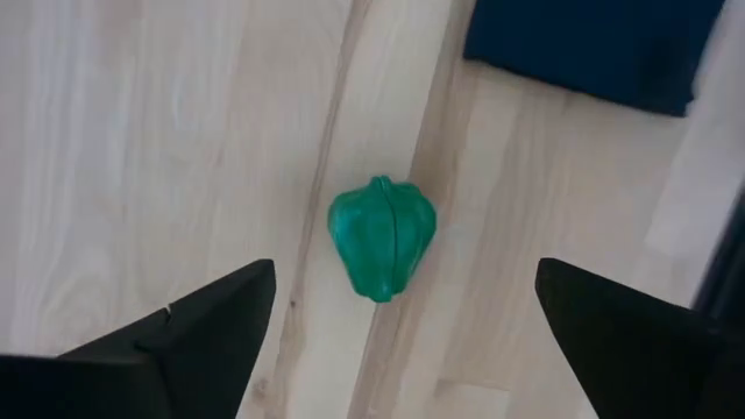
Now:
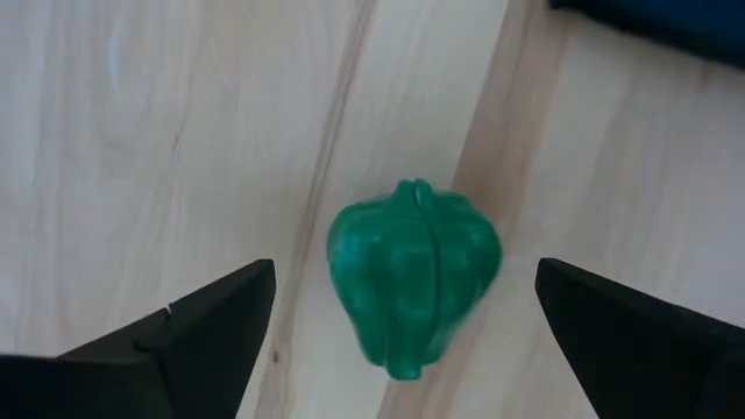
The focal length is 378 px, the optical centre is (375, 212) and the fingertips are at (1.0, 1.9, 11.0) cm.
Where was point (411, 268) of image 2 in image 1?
[380, 230]
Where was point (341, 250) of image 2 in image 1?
[338, 220]
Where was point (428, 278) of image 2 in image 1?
[393, 236]
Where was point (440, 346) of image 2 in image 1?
[404, 278]
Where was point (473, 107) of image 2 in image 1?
[419, 125]
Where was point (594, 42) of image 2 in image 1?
[496, 80]
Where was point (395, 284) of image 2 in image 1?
[370, 241]
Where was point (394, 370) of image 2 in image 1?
[375, 294]
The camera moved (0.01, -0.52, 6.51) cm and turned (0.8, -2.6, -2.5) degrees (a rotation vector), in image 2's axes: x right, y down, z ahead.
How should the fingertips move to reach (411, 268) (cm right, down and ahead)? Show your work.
In image 1: (380, 230)
Lens distortion: small
With the camera's turn undone = (380, 230) rotated by (-0.8, 2.6, 2.5) degrees = (396, 236)
Parallax in y = 236 − 268 = -32 px
Pixels from centre = 236 − 212 = 24 px
Depth = (focal length × move down − pixels from centre × move ahead) ÷ parallax = (378 × (-0.52) − 24 × 6.51) ÷ (-32) = (-196.56 − 156.24) ÷ (-32) = -352.8 ÷ (-32) = 11.0 cm
Right of the camera = (x − centre x) × depth ÷ focal length = (411 − 375) × 11.0 ÷ 378 = 1.0 cm
Down from the camera = (y − centre y) × depth ÷ focal length = (268 − 212) × 11.0 ÷ 378 = 1.6 cm
Offset = (right, down, depth) − fingertips = (1.0, 1.6, 11.0) − (1.0, 1.9, 11.0) = (0.0, -0.3, 0.0) cm
Is that point where the fingertips would close? yes
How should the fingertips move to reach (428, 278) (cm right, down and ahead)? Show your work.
In image 1: (393, 236)
Lens distortion: small
With the camera's turn undone = (393, 236) rotated by (-0.8, 2.6, 2.5) degrees = (409, 243)
Parallax in y = 243 − 278 = -35 px
Pixels from centre = 243 − 212 = 31 px
Depth = (focal length × move down − pixels from centre × move ahead) ÷ parallax = (378 × (-0.52) − 31 × 6.51) ÷ (-35) = (-196.56 − 201.81) ÷ (-35) = -398.37 ÷ (-35) = 11.4 cm
Right of the camera = (x − centre x) × depth ÷ focal length = (428 − 375) × 11.4 ÷ 378 = 1.6 cm
Down from the camera = (y − centre y) × depth ÷ focal length = (278 − 212) × 11.4 ÷ 378 = 2.0 cm
Offset = (right, down, depth) − fingertips = (1.6, 2.0, 11.4) − (1.0, 1.9, 11.0) = (0.6, 0.1, 0.4) cm
Is that point where the fingertips would close? yes
